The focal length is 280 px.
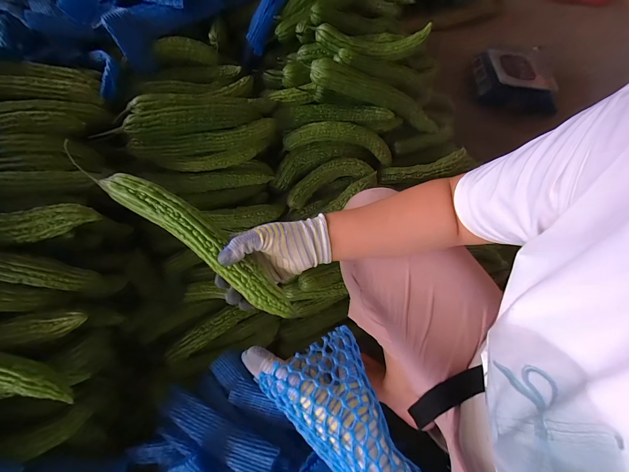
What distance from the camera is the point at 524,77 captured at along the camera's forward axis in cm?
106.5

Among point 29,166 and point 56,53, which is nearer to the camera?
point 29,166

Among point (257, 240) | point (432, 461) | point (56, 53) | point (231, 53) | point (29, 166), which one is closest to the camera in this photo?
point (257, 240)

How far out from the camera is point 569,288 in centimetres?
20.2

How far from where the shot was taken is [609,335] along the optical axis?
0.18 meters

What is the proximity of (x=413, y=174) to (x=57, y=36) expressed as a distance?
2.558 ft

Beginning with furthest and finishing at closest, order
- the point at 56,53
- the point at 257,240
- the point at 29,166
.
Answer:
the point at 56,53, the point at 29,166, the point at 257,240

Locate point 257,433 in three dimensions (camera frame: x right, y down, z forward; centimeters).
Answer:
(-9.4, 32.4, 46.2)

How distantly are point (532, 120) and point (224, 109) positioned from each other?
133.1 centimetres

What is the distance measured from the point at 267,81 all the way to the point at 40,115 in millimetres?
440

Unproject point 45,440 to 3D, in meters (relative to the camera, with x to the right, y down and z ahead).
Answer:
(-0.382, 0.289, 0.399)

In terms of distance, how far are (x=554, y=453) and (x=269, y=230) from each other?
0.984ft

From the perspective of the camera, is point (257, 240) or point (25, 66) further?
point (25, 66)

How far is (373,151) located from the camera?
0.64 metres

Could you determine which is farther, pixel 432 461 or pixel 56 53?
pixel 56 53

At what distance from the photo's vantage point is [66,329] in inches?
15.24

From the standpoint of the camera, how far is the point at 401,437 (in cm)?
51.4

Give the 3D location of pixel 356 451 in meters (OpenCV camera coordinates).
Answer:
(0.039, 0.197, 0.258)

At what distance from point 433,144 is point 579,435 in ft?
1.98

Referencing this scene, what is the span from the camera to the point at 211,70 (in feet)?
2.13

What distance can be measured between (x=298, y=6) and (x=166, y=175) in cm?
52.7

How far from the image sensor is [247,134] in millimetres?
540

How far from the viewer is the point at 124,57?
57.6 centimetres
